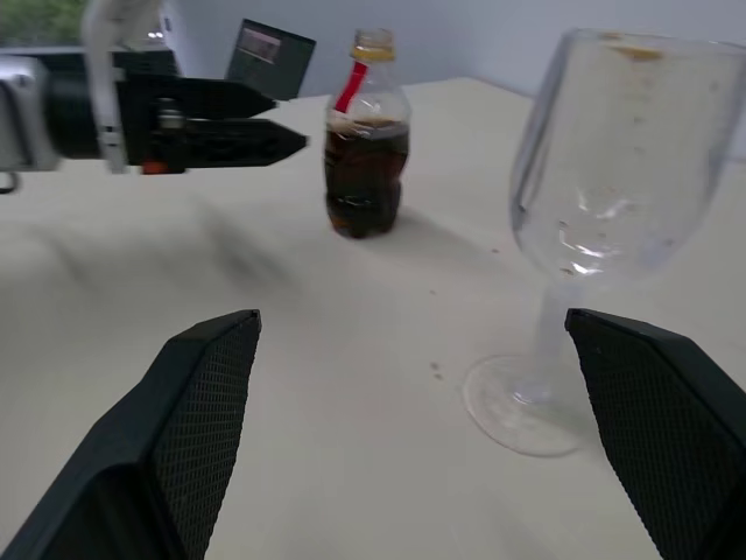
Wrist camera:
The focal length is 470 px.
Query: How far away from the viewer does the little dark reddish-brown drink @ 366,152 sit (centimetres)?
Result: 33.8 centimetres
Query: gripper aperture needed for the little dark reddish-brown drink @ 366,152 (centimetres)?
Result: 5.7 centimetres
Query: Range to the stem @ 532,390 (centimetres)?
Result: 26.7 centimetres
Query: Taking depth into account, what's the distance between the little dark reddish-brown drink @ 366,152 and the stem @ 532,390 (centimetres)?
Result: 19.7 centimetres
